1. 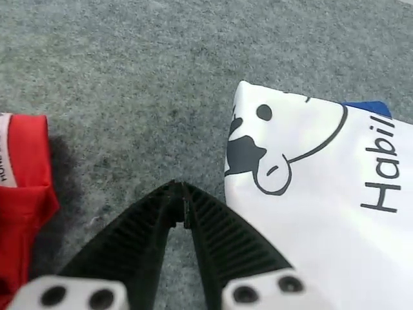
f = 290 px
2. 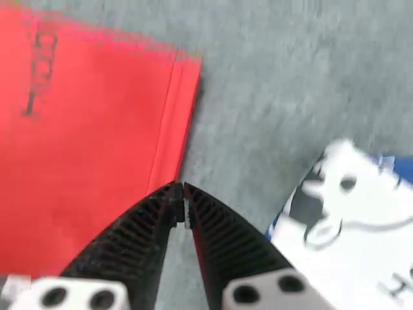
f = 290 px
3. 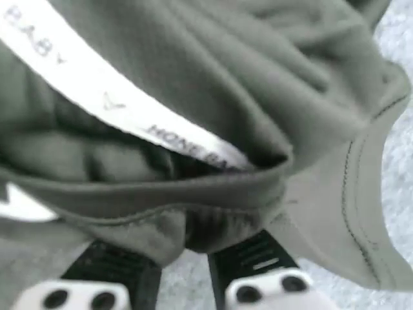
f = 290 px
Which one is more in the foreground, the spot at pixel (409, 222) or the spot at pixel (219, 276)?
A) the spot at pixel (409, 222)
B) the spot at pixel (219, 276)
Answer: B) the spot at pixel (219, 276)
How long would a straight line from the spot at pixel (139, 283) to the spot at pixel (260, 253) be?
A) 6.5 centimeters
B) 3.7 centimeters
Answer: B) 3.7 centimeters
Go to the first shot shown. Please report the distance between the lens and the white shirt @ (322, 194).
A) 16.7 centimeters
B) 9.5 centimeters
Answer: A) 16.7 centimeters
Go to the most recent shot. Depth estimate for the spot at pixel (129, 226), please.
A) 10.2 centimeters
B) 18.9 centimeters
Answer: A) 10.2 centimeters
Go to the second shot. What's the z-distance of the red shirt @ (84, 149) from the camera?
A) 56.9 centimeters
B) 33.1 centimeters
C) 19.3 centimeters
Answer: C) 19.3 centimeters
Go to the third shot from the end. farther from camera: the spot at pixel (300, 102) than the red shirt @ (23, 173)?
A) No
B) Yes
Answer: B) Yes
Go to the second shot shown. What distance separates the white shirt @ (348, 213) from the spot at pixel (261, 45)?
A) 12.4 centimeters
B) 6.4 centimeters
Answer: A) 12.4 centimeters
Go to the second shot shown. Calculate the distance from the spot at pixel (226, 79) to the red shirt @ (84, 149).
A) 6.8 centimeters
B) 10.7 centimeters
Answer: B) 10.7 centimeters
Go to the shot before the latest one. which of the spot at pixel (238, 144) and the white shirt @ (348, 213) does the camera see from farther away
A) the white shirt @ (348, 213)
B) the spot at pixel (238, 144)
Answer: B) the spot at pixel (238, 144)
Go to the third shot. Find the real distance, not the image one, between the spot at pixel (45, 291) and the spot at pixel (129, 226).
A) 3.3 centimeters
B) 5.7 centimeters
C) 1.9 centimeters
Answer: A) 3.3 centimeters
